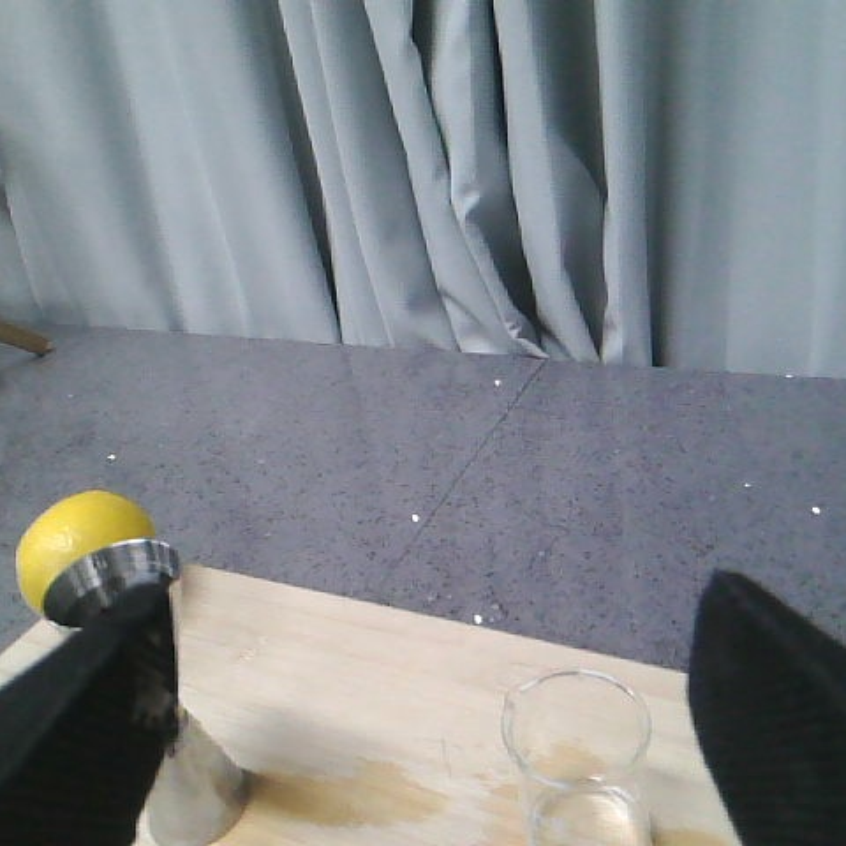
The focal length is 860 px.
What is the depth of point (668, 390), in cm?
63.6
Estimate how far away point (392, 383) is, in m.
0.71
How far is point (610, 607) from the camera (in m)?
0.45
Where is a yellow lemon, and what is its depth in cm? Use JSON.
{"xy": [87, 520], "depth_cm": 43.6}
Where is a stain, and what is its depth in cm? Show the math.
Location: (379, 794)
Edge pixels: (250, 800), (432, 791)
Size in pixels = √((432 - 250)² + (800 - 791)²) = 182 px
Physical size ≈ 7.4 cm
Distance = focal length × physical size / size in pixels = 860 × 7.4 / 182 = 35.0 cm
